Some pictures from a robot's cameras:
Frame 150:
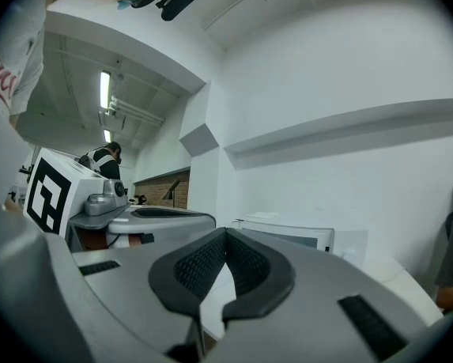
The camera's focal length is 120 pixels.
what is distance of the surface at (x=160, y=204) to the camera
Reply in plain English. Its depth is about 213.1 cm.
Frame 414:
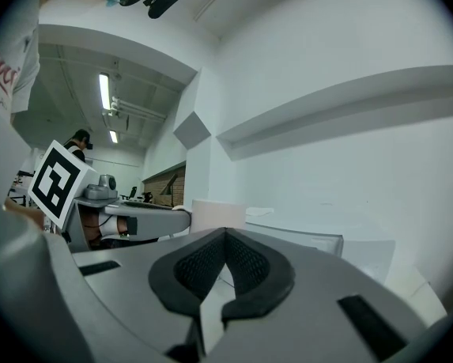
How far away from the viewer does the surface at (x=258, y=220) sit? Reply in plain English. It's about 32.4 cm away.
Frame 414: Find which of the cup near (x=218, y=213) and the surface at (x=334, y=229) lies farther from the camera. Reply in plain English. My answer is the surface at (x=334, y=229).
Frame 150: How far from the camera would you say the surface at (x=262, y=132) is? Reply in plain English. 67.1 cm or so.
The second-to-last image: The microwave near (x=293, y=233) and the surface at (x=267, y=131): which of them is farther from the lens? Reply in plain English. The surface at (x=267, y=131) is deeper.
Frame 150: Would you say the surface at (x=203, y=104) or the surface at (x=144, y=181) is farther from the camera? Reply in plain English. Probably the surface at (x=144, y=181).
